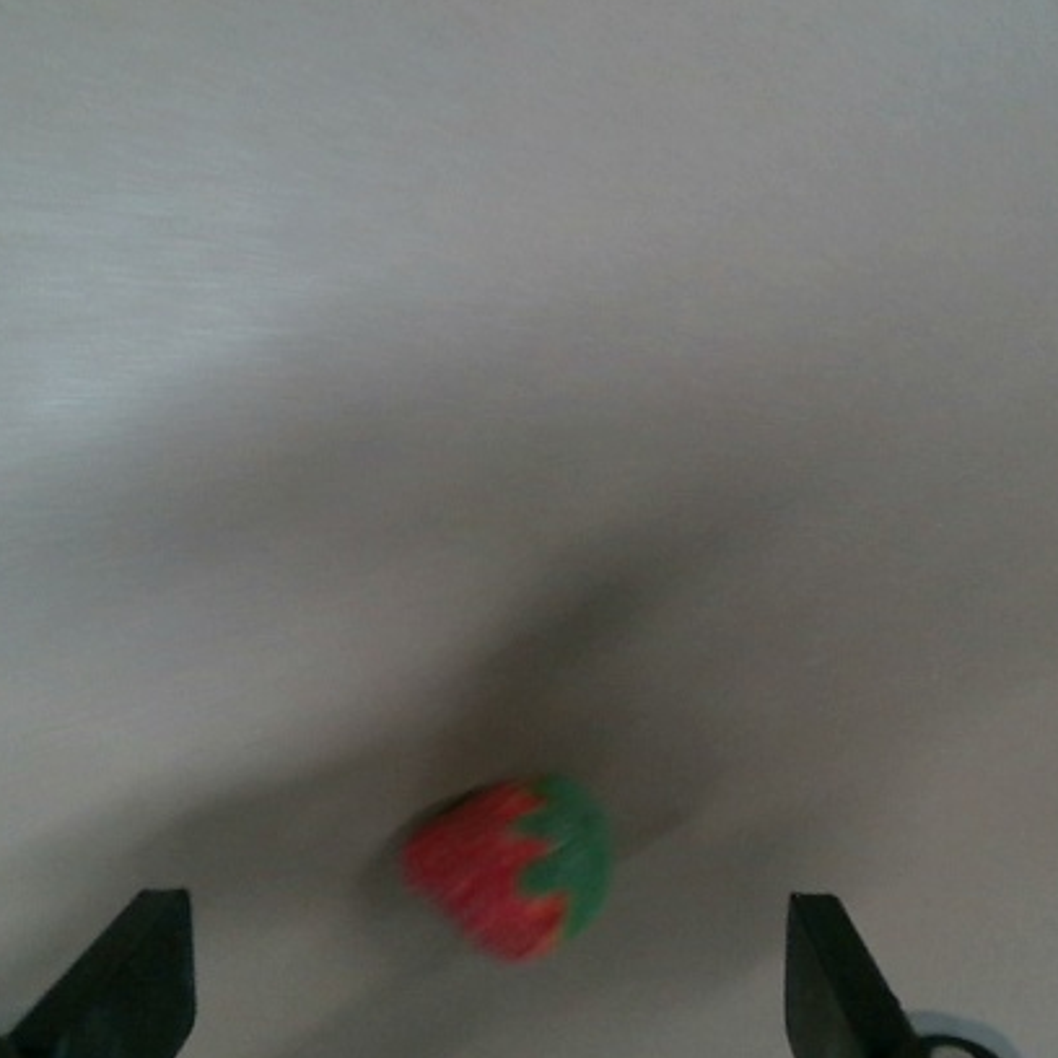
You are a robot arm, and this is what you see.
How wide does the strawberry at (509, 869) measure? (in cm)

3.3

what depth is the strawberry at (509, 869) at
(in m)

0.171

